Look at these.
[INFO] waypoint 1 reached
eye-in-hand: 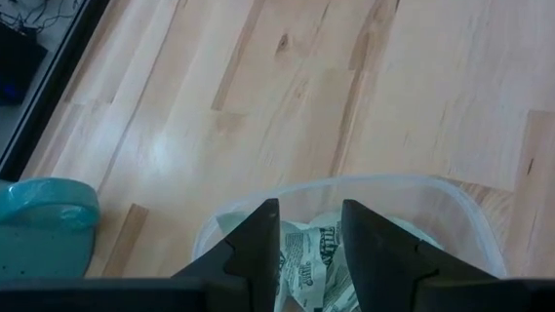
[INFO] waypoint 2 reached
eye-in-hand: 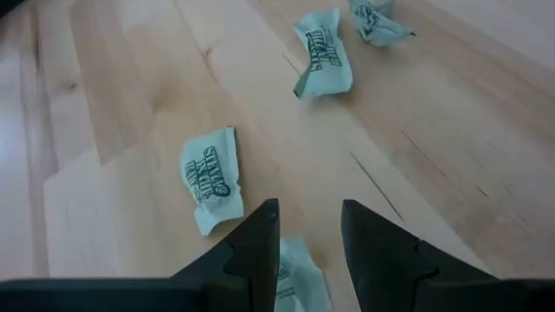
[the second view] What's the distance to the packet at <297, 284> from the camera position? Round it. Close to 12 cm.
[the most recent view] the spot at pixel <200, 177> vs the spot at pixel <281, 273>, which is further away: The spot at pixel <200, 177> is the farther one.
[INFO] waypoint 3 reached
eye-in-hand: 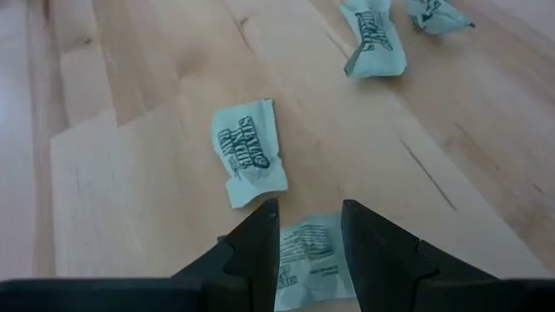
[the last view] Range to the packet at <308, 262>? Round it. Its depth is about 11 cm.
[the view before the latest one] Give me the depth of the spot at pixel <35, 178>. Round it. I'd say 21 cm.
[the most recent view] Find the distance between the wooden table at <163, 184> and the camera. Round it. 15 cm.
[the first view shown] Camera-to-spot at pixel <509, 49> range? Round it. It's roughly 19 cm from the lens.
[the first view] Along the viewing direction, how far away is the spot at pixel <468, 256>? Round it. 16 cm.
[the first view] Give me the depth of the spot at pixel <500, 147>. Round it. 17 cm from the camera.
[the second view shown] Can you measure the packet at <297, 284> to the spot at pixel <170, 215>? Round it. Close to 8 cm.
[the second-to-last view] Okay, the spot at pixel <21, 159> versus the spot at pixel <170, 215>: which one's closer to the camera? The spot at pixel <170, 215> is nearer.
